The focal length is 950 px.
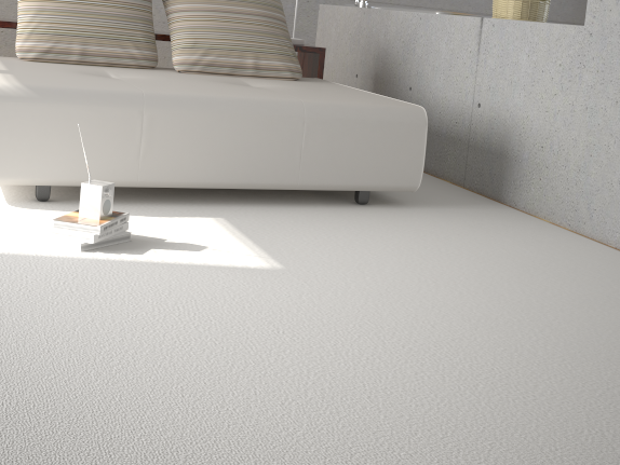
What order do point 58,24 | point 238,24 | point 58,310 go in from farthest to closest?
point 238,24
point 58,24
point 58,310

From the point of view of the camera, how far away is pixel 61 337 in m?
2.70

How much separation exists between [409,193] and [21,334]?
2.97 m

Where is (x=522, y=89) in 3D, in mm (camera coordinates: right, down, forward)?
(1150, -771, 5085)

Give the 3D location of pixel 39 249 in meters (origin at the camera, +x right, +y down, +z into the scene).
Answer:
(-0.97, 0.06, 3.52)

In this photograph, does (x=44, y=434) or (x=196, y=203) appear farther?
(x=196, y=203)

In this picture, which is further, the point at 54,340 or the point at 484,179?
the point at 484,179

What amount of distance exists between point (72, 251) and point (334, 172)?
153cm

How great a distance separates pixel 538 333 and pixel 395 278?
65 centimetres

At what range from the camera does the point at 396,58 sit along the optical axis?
642 cm

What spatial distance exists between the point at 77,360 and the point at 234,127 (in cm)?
205

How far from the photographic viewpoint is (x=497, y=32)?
208 inches

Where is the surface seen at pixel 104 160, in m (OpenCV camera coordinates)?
(-0.90, -0.32, 4.23)

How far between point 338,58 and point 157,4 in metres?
1.82

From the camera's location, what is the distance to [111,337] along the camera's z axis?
108 inches

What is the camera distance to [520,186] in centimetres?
513

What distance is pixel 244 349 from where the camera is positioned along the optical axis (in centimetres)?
274

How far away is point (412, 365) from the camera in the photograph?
2.73 meters

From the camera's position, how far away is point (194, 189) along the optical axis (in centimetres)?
485

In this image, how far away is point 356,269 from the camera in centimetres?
366

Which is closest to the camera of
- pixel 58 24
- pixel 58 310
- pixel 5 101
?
pixel 58 310

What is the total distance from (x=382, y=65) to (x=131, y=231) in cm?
320

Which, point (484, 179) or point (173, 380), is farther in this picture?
point (484, 179)
